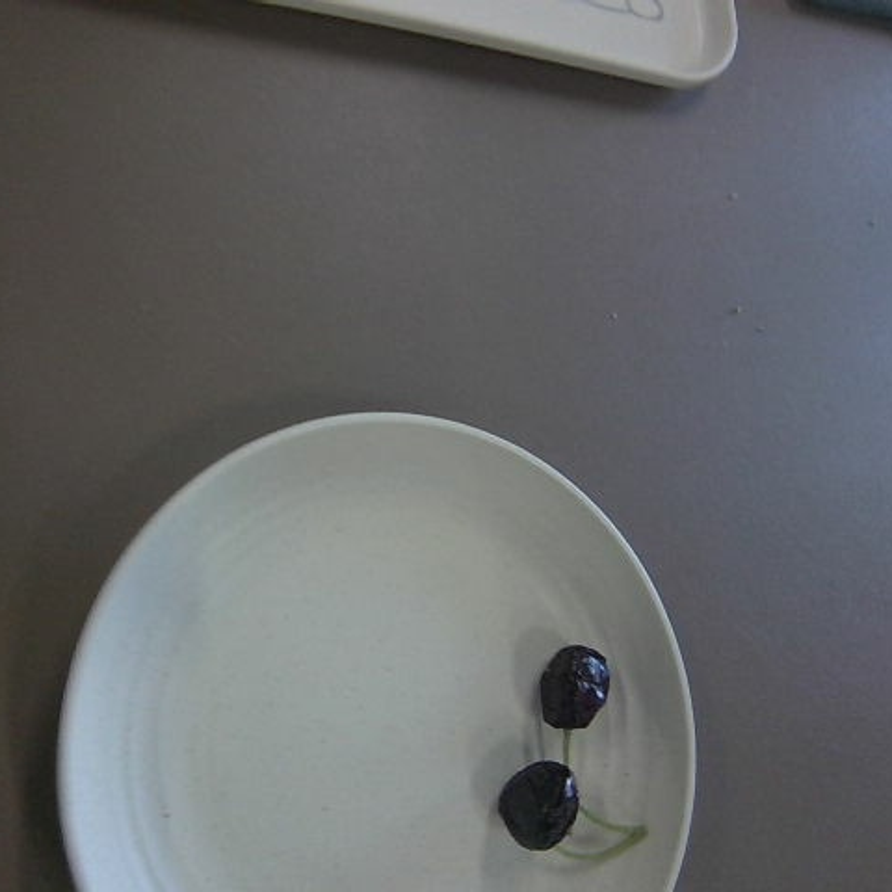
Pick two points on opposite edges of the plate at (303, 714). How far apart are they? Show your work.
Real size ≈ 18.8 cm
Opposite edges: (77, 653), (677, 653)
Size in the image = 677 − 77 = 600 px
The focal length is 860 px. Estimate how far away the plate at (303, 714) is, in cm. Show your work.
Distance from the camera = focal length × real size ÷ size in the image = 860 × 18.8 ÷ 600 = 26.9 cm
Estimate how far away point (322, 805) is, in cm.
25.3
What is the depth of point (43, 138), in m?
0.261
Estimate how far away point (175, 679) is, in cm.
24.6
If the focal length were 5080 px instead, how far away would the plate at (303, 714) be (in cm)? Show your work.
Distance from the camera = focal length × real size ÷ size in the image = 5080 × 18.8 ÷ 600 = 159.2 cm
